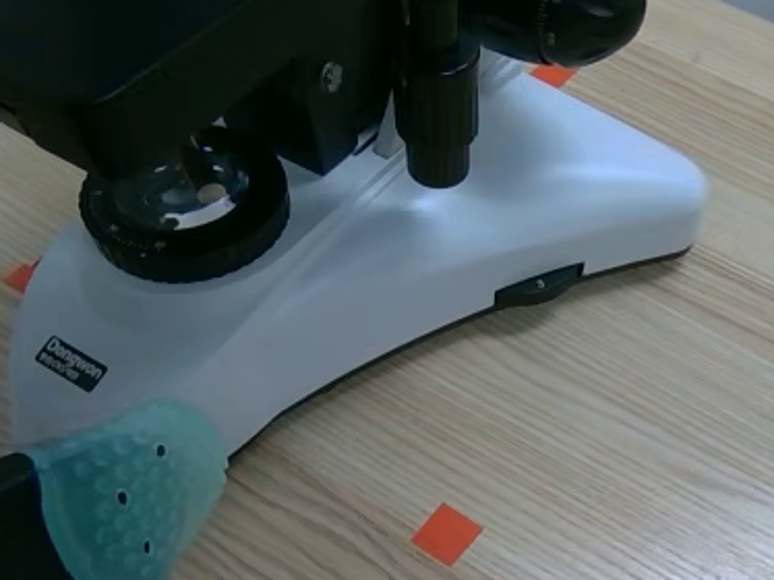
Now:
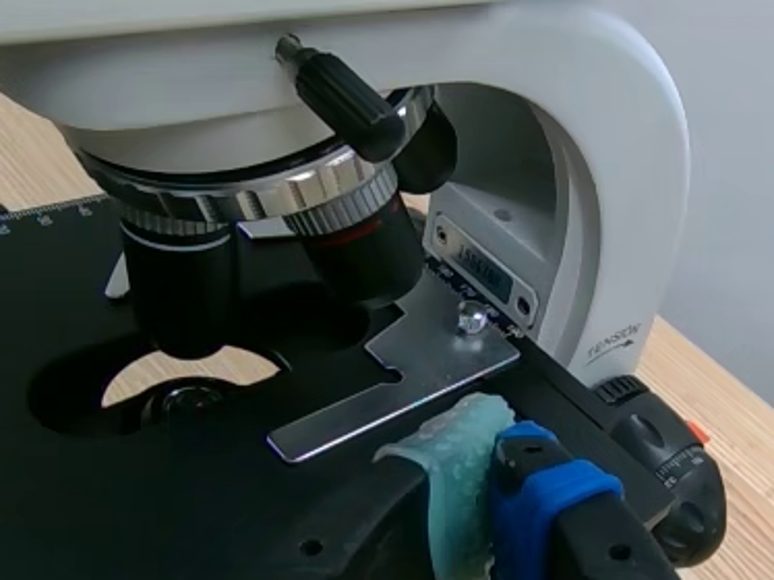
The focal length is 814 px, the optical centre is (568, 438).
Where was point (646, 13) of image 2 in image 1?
out of view
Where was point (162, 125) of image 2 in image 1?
out of view
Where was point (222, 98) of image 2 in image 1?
out of view
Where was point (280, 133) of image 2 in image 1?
out of view
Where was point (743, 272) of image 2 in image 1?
out of view
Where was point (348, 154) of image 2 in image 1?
out of view
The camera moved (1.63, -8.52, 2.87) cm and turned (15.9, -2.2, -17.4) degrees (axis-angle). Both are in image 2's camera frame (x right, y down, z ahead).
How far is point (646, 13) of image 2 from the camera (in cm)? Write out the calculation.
Same point in image 1: out of view, so can't triangulate
Depth ≈ 100.4 cm
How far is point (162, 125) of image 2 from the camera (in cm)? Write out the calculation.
Same point in image 1: out of view, so can't triangulate
Depth ≈ 12.3 cm
